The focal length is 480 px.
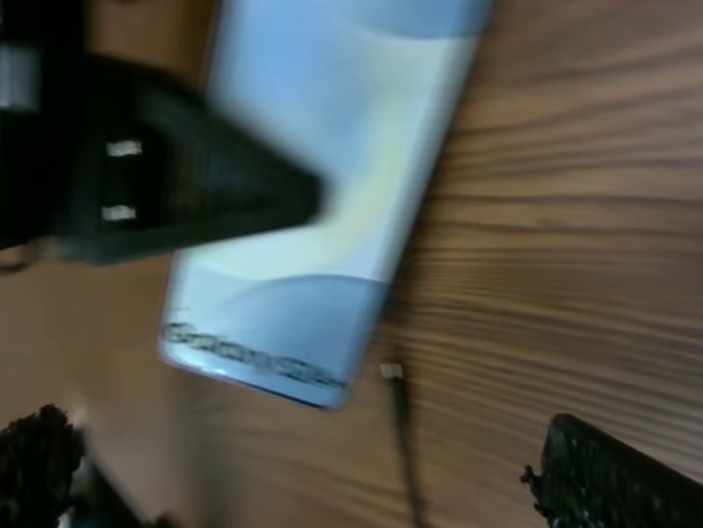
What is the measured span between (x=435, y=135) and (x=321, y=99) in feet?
0.127

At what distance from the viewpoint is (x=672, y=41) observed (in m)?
0.120

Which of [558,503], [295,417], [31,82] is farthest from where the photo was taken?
[295,417]

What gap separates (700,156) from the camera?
121mm

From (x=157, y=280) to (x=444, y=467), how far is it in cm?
30.9

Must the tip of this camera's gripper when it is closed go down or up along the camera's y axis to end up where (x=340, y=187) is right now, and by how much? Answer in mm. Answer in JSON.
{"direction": "up", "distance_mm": 60}

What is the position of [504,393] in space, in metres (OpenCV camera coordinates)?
(0.054, 0.046, 0.174)

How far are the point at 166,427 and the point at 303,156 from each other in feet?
1.391

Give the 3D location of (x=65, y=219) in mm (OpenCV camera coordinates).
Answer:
(-90, -14, 142)

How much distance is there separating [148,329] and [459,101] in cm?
39.9

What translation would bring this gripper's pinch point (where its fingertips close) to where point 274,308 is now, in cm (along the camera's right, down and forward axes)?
(-2.1, -1.8, 7.9)

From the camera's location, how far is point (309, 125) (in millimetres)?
155

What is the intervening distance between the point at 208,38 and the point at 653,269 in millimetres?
253

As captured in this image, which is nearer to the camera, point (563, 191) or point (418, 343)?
point (563, 191)

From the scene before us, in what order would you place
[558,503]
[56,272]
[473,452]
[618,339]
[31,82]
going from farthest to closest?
[56,272] → [473,452] → [618,339] → [31,82] → [558,503]

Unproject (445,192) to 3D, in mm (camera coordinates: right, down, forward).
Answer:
(34, -26, 175)

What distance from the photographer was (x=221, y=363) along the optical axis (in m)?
0.180

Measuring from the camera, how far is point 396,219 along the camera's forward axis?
6.41 inches

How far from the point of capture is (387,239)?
16.5 centimetres

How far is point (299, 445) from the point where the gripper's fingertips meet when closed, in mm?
208

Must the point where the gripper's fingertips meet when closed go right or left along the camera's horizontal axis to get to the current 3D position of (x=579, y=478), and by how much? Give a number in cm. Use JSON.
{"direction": "right", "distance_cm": 4.8}

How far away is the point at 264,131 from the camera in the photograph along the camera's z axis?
155 millimetres

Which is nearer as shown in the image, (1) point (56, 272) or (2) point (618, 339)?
(2) point (618, 339)

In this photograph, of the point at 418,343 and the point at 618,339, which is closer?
the point at 618,339

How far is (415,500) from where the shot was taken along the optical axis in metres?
0.221

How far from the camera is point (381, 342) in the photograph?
21.6cm

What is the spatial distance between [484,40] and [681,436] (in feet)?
0.422
